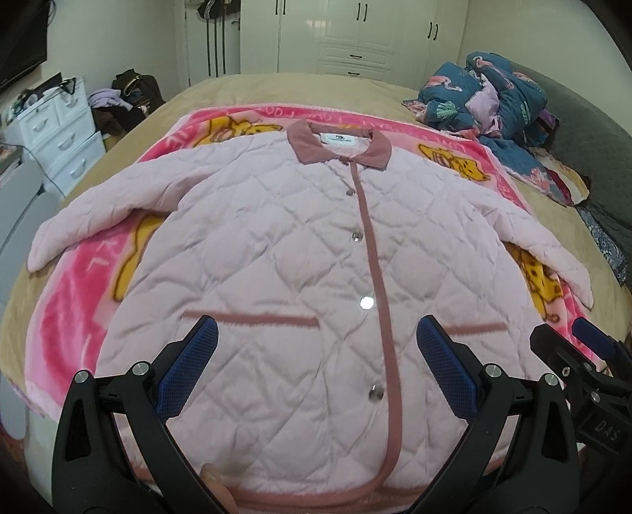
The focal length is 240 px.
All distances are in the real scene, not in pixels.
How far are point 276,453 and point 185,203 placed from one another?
1.113ft

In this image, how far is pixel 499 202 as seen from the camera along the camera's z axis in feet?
1.260

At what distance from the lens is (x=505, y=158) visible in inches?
26.80

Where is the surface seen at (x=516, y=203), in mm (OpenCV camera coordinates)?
(555, -136, 494)

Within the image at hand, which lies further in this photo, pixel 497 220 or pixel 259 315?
pixel 497 220

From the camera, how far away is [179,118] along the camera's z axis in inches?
26.67

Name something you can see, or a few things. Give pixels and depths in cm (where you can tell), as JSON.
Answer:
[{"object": "tan bed", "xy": [277, 87], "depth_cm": 100.0}, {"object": "pale pink quilted jacket", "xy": [284, 269], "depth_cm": 27.7}, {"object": "pink cartoon blanket", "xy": [71, 301]}]

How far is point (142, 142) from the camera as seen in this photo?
1.797 ft

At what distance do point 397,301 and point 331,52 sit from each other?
264.8 centimetres

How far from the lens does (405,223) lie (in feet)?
1.146

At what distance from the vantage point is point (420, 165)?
477 millimetres

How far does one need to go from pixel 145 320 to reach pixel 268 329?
138 mm

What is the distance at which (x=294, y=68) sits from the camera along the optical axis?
2.002 metres

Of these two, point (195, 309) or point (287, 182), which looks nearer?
point (195, 309)

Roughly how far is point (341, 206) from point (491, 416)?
34.0cm

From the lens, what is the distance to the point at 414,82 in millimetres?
2111

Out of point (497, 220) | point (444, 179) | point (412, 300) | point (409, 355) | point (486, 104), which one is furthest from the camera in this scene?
point (486, 104)

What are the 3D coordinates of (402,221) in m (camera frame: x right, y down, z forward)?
(0.131, -0.047, 0.354)
